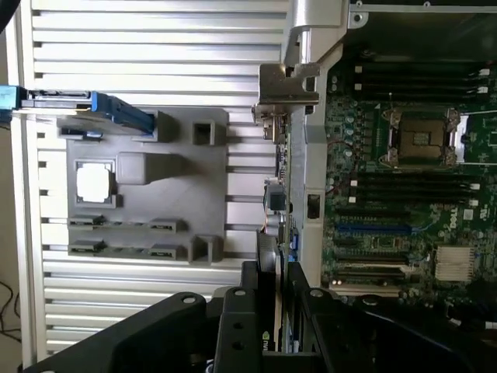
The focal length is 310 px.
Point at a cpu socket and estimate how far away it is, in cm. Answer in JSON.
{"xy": [422, 135], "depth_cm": 37.7}
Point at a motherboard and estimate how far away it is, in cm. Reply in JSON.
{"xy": [411, 206], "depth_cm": 38.7}
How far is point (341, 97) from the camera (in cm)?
37.8
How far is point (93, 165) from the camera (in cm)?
39.9
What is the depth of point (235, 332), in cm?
8.5
